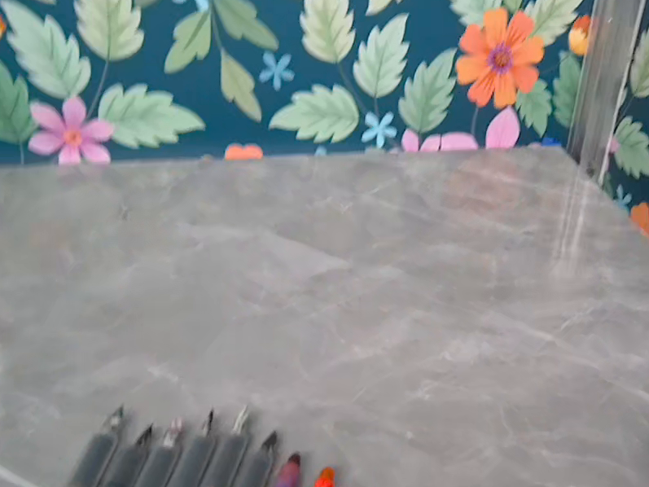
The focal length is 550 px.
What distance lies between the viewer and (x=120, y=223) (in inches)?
16.65

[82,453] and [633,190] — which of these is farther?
[633,190]

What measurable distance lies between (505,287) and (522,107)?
0.860ft

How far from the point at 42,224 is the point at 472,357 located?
302mm

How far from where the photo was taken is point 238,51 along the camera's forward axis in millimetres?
501

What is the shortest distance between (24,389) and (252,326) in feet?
0.34

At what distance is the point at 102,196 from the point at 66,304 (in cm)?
12.2

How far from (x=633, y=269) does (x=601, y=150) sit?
22.0cm

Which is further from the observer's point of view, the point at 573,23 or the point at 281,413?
the point at 573,23

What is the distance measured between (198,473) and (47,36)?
378 mm

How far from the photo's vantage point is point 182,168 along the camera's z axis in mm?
493

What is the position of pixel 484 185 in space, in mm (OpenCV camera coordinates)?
(140, -47, 453)

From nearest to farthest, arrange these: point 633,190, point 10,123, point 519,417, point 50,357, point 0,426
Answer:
point 519,417, point 0,426, point 50,357, point 633,190, point 10,123

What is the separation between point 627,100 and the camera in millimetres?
485

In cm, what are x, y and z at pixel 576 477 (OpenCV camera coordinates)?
(11.4, 9.9, 22.6)

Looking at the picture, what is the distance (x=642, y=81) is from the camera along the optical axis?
1.502ft

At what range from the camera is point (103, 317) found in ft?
1.13

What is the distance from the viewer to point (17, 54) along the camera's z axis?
49.9 centimetres

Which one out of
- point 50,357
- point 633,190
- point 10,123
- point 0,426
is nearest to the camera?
point 0,426

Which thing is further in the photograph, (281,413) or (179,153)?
(179,153)

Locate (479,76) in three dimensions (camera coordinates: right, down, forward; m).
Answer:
(0.153, -0.151, 0.513)

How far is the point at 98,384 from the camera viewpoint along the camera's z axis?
300 mm

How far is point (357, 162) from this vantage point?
49.5 cm
